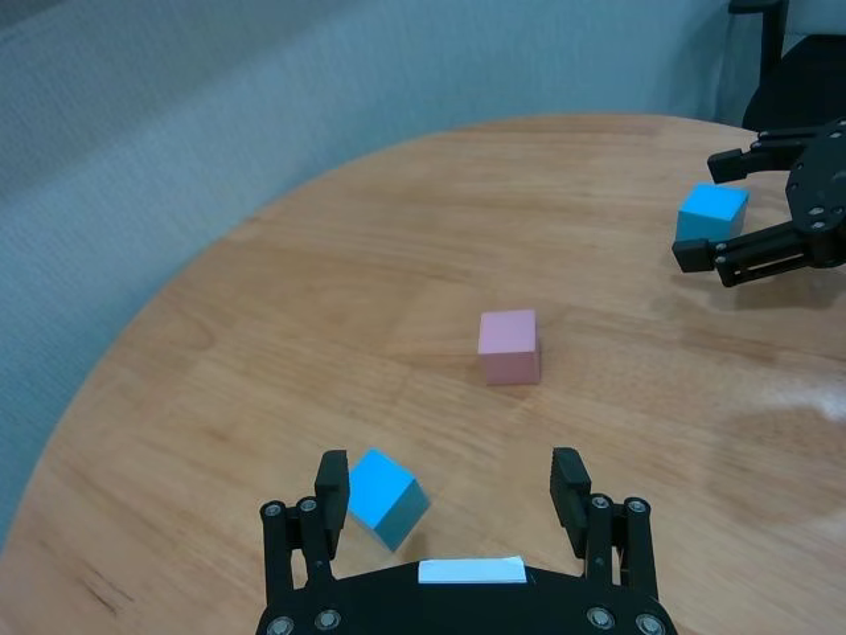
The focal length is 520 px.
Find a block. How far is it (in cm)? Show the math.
Position in the image: (389, 502)
Edges: (362, 523), (406, 469)
Apparent span = √((406 − 362)² + (523 − 469)²) = 70 px
True span ≈ 3.1 cm
Distance = focal length × true span ÷ apparent span = 520 × 3.1 ÷ 70 = 23.0 cm
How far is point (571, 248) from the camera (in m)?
0.359
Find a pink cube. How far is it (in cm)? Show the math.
Position in the image: (509, 347)
Edges: (507, 312), (510, 383)
Apparent span = √((510 − 507)² + (383 − 312)²) = 71 px
True span ≈ 4.0 cm
Distance = focal length × true span ÷ apparent span = 520 × 4.0 ÷ 71 = 29.3 cm
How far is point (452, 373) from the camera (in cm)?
31.4
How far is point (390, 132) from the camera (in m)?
0.596
